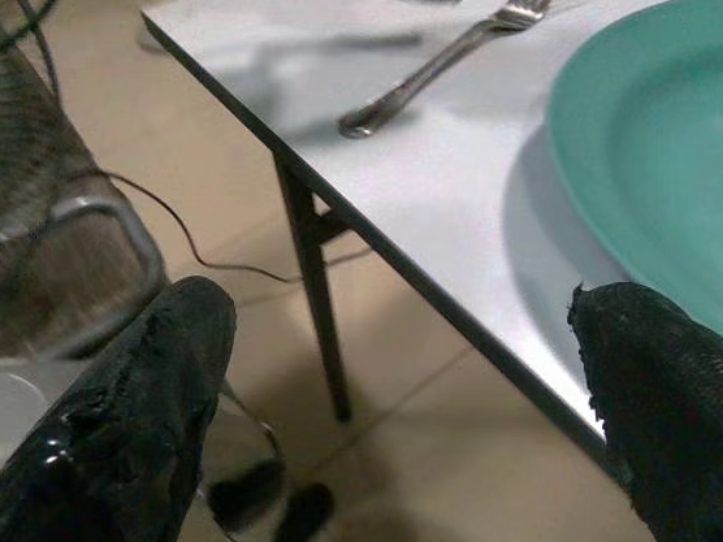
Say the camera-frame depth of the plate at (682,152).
Its depth is about 20.0 cm.
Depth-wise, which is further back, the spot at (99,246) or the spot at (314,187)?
The spot at (99,246) sits farther back.
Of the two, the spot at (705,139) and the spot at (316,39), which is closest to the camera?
It looks like the spot at (705,139) is nearer.
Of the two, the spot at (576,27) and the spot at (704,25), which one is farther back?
The spot at (576,27) is more distant.
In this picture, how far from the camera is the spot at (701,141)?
Approximately 20.4 cm.
